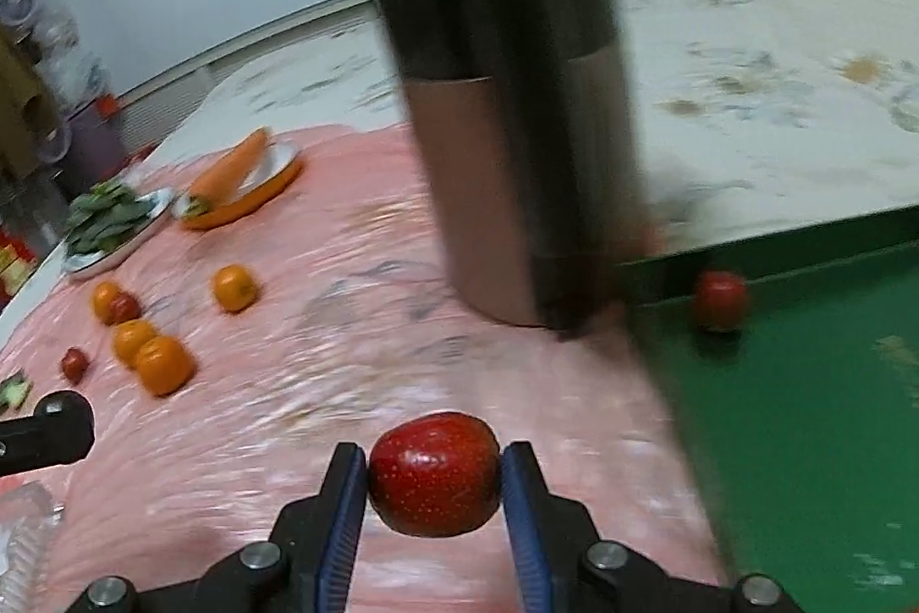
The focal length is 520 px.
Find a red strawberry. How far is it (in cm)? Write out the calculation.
Pixel: (435, 469)
Endpoints: (434, 414), (434, 536)
Apparent size = 536 - 414 = 122 px
True size ≈ 2.9 cm
Depth = focal length × true size / apparent size = 520 × 2.9 / 122 = 12.4 cm
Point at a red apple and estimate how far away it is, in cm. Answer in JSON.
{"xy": [722, 293], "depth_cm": 23.6}
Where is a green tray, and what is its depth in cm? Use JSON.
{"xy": [829, 480], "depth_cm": 16.7}
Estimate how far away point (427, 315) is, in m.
0.335
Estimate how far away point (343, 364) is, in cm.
30.8
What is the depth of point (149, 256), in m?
0.528
